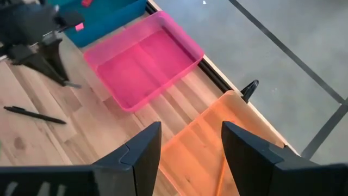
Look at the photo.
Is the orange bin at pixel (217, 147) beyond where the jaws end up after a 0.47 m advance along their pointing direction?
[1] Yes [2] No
2
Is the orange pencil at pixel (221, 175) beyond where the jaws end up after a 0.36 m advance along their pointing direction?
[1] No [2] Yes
1
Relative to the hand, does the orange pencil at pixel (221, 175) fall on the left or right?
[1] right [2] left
1
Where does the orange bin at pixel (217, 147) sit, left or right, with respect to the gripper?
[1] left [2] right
2
